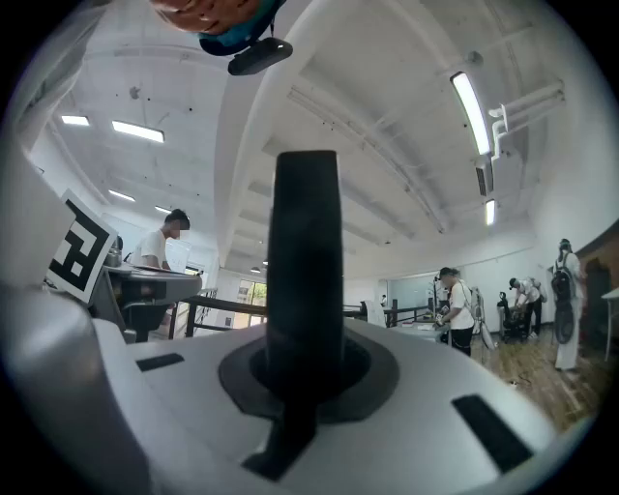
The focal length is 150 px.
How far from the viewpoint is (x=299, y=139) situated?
2.24 m

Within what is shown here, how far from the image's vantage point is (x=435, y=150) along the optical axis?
5.922 feet

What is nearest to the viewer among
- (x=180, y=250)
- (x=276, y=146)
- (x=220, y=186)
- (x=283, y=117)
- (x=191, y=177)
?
(x=220, y=186)

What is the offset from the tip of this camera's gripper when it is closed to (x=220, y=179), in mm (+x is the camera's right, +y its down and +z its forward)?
(-956, -729, 1206)

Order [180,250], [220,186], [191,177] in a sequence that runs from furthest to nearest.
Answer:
[180,250] → [191,177] → [220,186]

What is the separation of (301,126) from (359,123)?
3.023 ft

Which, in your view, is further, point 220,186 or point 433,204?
point 433,204

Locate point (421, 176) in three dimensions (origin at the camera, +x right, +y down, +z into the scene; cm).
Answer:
(220.2, -136.2, 239.9)

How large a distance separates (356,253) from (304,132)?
616.9 centimetres

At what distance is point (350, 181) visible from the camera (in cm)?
306.3

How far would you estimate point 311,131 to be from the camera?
2.07 m

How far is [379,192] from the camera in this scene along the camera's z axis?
3253mm

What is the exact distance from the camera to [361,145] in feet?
6.56

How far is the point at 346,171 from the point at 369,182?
24.03 inches

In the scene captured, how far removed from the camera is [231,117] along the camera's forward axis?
2.392 ft

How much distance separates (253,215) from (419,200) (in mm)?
5001

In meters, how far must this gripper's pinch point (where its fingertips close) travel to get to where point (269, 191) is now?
4.04

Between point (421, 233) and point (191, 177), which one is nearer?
point (191, 177)

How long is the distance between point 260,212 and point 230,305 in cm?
403.1

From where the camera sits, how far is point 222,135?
85.7cm

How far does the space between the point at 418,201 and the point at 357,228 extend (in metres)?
2.46

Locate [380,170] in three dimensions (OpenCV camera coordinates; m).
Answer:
(1.388, -1.486, 2.631)

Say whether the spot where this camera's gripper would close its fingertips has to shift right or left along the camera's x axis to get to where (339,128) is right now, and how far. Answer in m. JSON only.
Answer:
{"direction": "right", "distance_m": 0.413}

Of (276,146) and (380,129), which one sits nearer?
(380,129)

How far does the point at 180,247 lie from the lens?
4441 millimetres

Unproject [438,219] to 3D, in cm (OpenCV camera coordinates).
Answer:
(364.7, -68.8, 342.0)
